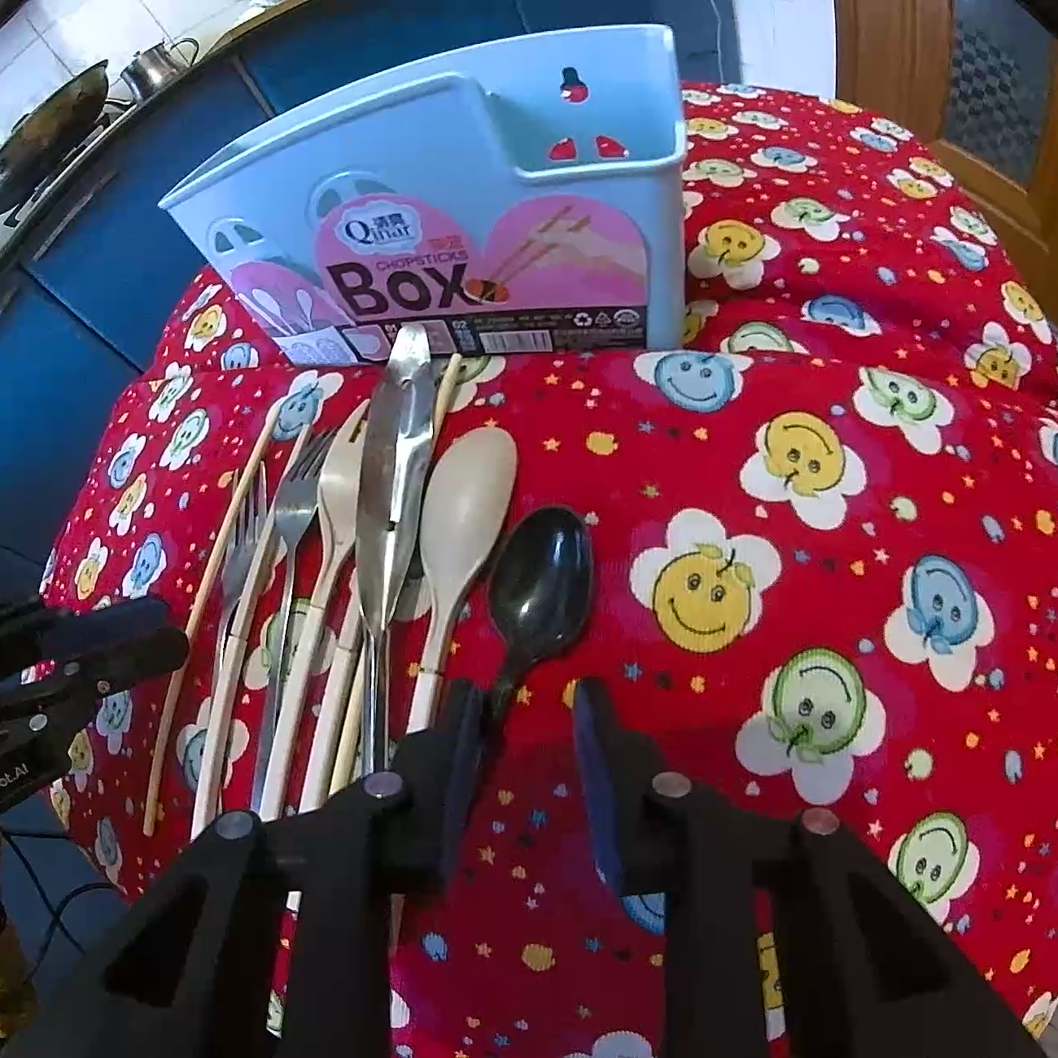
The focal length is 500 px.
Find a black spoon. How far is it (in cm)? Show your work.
Position in the image: (541, 585)
Edge pixels: (493, 621), (585, 621)
Size in pixels = 585 - 493 = 92 px
True size ≈ 2.4 cm
Depth = focal length · true size / size in pixels = 500 · 2.4 / 92 = 13.0 cm
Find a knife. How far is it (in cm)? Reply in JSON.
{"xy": [400, 413], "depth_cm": 15.8}
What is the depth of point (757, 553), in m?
0.123
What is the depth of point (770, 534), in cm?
12.4
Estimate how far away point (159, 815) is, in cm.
14.7
